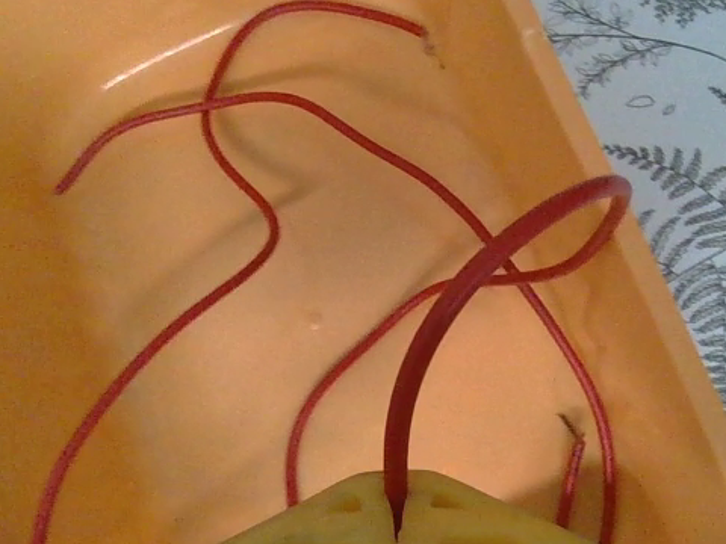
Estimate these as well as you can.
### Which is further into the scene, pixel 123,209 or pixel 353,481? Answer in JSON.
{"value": "pixel 123,209"}

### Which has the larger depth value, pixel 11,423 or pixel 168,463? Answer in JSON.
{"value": "pixel 168,463"}

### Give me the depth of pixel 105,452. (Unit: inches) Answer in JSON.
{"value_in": 6.9}

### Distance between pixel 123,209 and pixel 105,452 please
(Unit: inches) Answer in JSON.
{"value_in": 3.1}

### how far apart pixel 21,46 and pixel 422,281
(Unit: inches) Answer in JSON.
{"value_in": 5.5}

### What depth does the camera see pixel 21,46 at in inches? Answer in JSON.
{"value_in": 7.1}

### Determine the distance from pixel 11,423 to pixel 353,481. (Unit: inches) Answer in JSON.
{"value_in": 4.3}

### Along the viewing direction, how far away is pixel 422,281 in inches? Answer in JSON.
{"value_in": 7.3}

